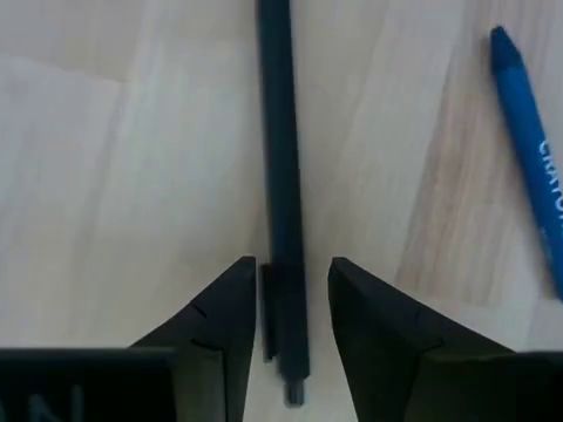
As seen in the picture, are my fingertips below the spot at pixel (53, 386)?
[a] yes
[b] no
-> [b]
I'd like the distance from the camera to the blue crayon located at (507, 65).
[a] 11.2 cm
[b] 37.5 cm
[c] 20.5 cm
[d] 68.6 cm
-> [a]
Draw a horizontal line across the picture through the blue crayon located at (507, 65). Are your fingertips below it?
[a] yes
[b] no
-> [a]
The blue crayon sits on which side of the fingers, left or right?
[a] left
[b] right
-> [b]
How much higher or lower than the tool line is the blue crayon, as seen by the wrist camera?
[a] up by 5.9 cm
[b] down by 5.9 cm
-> [a]
